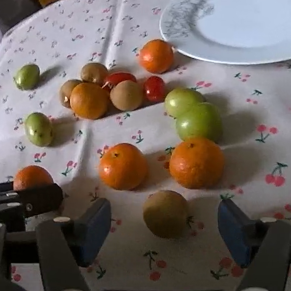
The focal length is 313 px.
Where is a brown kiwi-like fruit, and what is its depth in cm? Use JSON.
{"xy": [165, 213], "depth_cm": 15.8}
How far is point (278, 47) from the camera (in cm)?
25.4
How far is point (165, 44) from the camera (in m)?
0.278
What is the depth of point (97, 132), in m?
0.259
